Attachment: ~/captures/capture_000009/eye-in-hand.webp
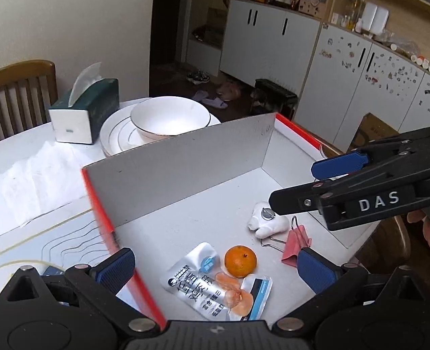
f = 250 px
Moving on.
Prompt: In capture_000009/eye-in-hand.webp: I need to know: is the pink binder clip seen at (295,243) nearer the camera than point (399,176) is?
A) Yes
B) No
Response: B)

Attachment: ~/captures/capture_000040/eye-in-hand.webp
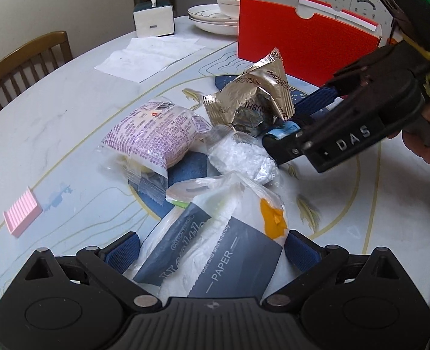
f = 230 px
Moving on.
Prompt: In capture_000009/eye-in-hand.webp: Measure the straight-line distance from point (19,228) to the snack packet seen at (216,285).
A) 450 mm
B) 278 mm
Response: B)

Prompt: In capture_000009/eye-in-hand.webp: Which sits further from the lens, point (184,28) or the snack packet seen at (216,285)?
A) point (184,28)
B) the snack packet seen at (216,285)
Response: A)

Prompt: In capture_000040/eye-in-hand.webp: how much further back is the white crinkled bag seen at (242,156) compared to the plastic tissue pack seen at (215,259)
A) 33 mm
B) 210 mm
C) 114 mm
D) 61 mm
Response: D)

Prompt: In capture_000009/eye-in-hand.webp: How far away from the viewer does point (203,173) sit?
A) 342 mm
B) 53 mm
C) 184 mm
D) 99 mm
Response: A)

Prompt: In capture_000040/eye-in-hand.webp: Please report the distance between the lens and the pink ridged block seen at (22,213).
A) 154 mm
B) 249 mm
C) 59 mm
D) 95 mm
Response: A)

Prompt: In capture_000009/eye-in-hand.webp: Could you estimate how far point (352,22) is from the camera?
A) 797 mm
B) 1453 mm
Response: B)

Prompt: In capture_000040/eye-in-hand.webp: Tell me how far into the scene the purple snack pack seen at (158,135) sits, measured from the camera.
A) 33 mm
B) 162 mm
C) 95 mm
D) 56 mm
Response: B)

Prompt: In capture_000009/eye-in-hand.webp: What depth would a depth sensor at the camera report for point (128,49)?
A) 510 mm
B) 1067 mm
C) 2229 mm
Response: B)

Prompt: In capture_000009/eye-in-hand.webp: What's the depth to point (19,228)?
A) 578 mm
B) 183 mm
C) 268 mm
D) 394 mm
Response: C)

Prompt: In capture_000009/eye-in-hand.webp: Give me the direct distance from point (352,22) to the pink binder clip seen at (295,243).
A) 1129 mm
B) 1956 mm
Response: B)

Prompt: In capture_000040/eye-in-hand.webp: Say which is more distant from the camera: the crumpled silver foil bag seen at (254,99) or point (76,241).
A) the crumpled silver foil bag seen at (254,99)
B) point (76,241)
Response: A)

